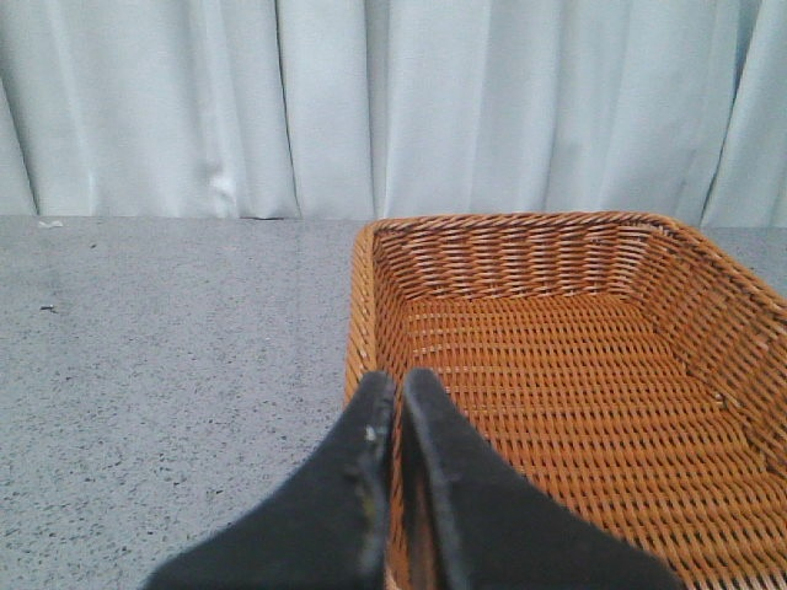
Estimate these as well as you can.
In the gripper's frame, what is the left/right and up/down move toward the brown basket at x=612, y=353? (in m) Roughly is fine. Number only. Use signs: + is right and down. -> [0.15, 0.12]
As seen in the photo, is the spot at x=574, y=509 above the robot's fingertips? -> no
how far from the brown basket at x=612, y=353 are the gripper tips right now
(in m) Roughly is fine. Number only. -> 0.31
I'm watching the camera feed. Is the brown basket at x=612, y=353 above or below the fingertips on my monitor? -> above
